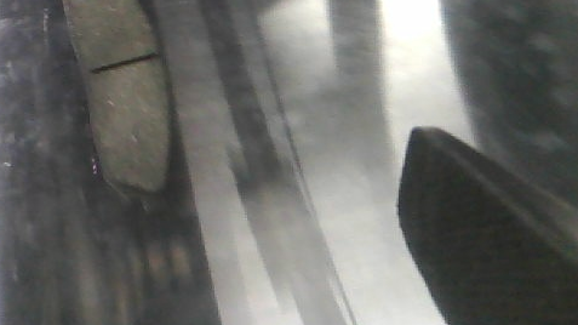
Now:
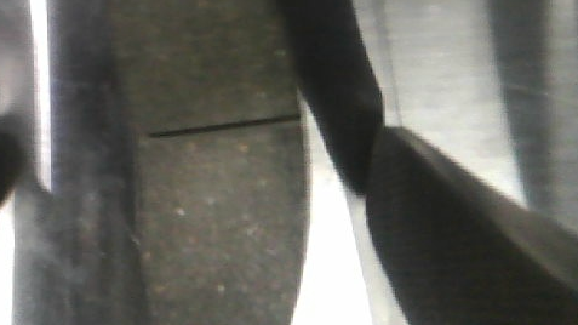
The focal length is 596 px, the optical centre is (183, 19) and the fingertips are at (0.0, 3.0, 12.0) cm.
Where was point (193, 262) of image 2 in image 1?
[119, 126]
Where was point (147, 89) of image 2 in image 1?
[91, 48]
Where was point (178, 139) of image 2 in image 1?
[106, 70]
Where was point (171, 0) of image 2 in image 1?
[97, 9]
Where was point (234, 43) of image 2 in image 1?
[125, 23]
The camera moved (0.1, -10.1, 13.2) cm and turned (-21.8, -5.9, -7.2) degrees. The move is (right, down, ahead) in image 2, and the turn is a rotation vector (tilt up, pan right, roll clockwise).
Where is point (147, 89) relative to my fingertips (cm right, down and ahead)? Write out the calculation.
Match in image 1: (91, 48)
Lens distortion: small
Without the rotation = (91, 48) rotated by (21.8, 5.9, 7.2) degrees = (162, -194)
Parallax in y = -194 − 89 = -283 px
Pixels from centre = -194 − 19 = -213 px
Depth = (focal length × move down − pixels from centre × move ahead) / parallax = (596 × (-10.1) − (-213) × 13.2) / (-283) = (-6019.6 − (-2811.6)) / (-283) = -3208 / (-283) = 11.3 cm
Right of the camera = (x − centre x) × depth / focal length = (147 − 183) × 11.3 / 596 = -0.7 cm
Down from the camera = (y − centre y) × depth / focal length = (89 − 19) × 11.3 / 596 = 1.3 cm
From the fingertips = (right, down, depth) − fingertips = (-0.7, 1.3, 11.3) − (0.0, 3.0, 12.0) = (-0.7, -1.7, -0.7) cm
Would the fingertips close on that exact spot? no
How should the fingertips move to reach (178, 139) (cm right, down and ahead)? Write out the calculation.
Match in image 1: (106, 70)
Lens distortion: small
Without the rotation = (106, 70) rotated by (21.8, 5.9, 7.2) degrees = (175, -168)
Parallax in y = -168 − 139 = -307 px
Pixels from centre = -168 − 19 = -187 px
Depth = (focal length × move down − pixels from centre × move ahead) / parallax = (596 × (-10.1) − (-187) × 13.2) / (-307) = (-6019.6 − (-2468.4)) / (-307) = -3551.2 / (-307) = 11.6 cm
Right of the camera = (x − centre x) × depth / focal length = (178 − 183) × 11.6 / 596 = -0.1 cm
Down from the camera = (y − centre y) × depth / focal length = (139 − 19) × 11.6 / 596 = 2.3 cm
From the fingertips = (right, down, depth) − fingertips = (-0.1, 2.3, 11.6) − (0.0, 3.0, 12.0) = (-0.1, -0.7, -0.4) cm
Would the fingertips close on that exact spot? yes
